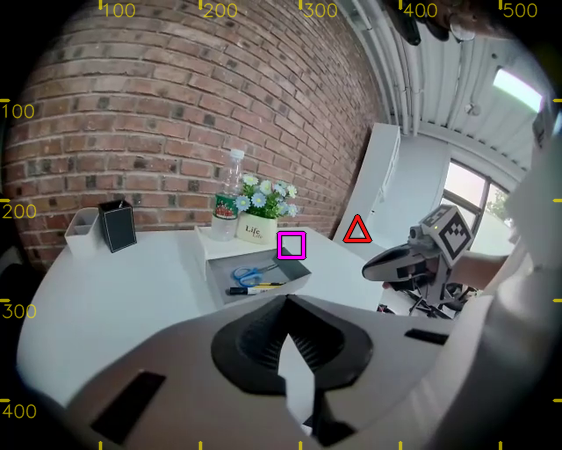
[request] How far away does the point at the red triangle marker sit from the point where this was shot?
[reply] 47.5 inches.
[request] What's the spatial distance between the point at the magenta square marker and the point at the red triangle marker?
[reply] 36.6 inches.
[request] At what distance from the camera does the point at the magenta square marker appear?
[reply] 23.5 inches.
